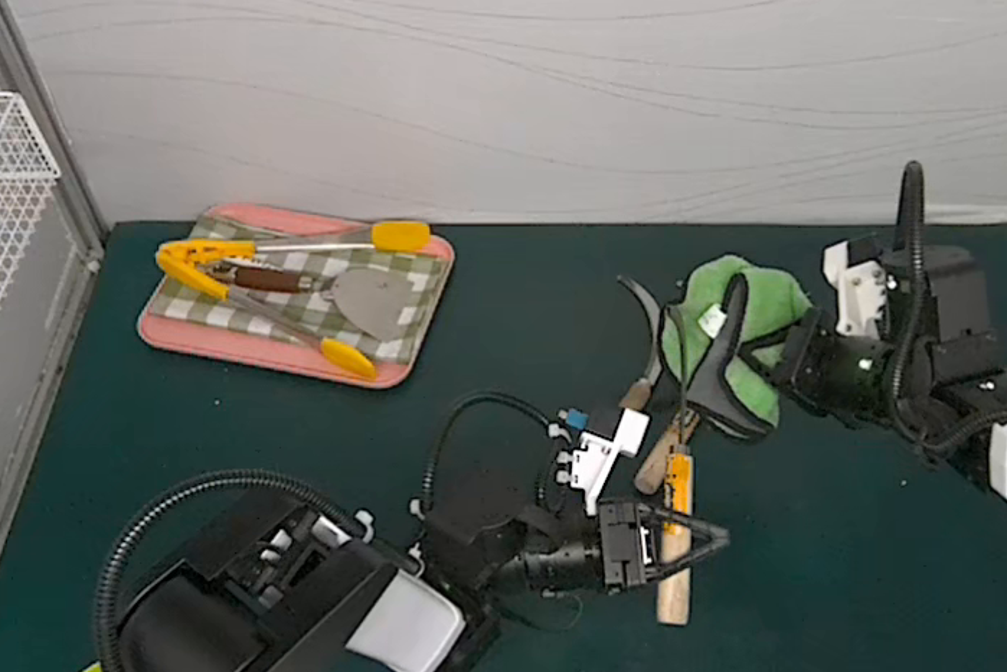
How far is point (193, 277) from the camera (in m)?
1.148
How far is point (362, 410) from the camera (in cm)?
108.9
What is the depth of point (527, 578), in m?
0.774
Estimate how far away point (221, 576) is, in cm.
53.5
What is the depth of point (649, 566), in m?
0.779
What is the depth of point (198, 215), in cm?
123.1
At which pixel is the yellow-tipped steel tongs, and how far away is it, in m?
(192, 260), 1.162 m
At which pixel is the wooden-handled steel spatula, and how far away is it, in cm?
(368, 300), 115.0 cm
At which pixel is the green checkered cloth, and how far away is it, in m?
(301, 287), 1.150 m
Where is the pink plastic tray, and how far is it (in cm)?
(311, 354), 110.7 cm
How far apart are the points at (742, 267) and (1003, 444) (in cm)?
30.4
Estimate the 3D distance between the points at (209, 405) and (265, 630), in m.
0.595
